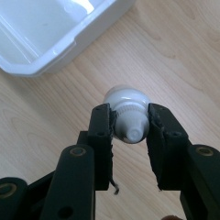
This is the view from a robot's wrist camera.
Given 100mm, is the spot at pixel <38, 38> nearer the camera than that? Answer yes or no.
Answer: No
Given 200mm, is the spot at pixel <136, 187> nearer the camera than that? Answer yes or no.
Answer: No
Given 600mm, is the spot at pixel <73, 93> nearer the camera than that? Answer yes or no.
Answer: Yes
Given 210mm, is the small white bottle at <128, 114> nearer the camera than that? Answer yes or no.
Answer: Yes
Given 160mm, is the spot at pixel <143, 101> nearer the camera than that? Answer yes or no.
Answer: Yes
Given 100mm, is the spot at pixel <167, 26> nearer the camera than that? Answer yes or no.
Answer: No
